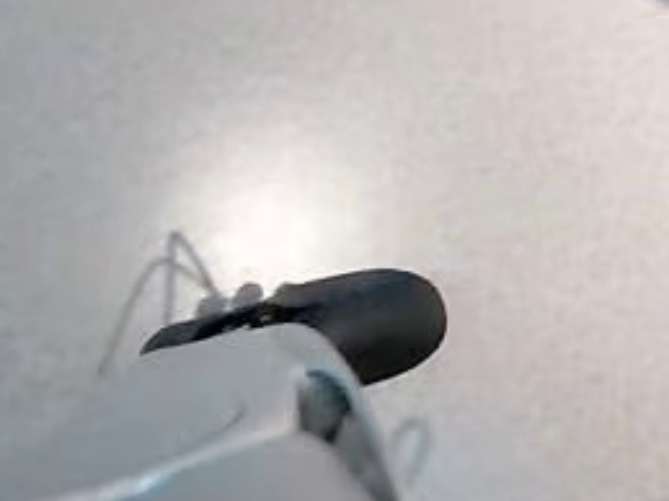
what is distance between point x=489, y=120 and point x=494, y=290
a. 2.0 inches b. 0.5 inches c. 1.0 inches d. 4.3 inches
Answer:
d. 4.3 inches
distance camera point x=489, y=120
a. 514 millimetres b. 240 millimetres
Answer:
a. 514 millimetres
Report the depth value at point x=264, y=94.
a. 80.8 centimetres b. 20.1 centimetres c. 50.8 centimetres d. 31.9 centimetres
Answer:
c. 50.8 centimetres
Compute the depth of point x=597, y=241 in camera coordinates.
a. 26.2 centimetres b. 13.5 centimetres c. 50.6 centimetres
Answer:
c. 50.6 centimetres
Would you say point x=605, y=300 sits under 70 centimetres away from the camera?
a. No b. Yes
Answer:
b. Yes
